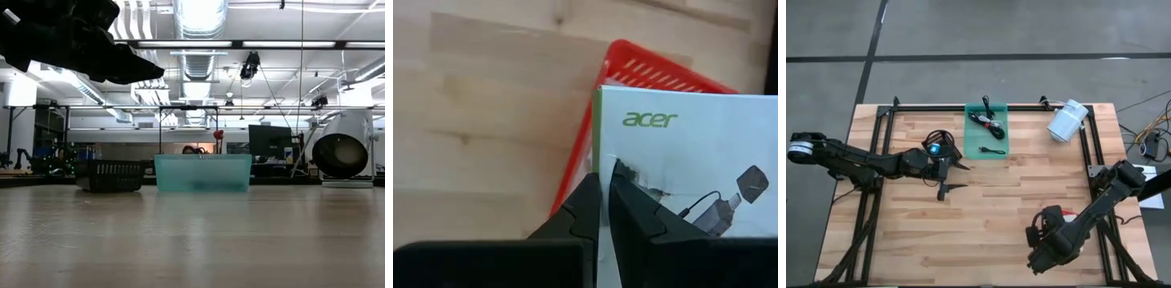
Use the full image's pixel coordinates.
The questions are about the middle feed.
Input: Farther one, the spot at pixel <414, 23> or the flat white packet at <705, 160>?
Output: spot at pixel <414, 23>
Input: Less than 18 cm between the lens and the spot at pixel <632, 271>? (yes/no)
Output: yes
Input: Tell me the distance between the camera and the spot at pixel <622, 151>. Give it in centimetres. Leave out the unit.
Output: 10.0
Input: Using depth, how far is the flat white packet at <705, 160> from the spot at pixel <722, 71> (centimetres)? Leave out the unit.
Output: 16.1
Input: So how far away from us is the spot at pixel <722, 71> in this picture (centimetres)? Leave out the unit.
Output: 23.2
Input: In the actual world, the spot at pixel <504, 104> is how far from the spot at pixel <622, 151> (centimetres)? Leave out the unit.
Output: 12.0
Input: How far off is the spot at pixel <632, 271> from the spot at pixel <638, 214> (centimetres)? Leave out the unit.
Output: 1.8
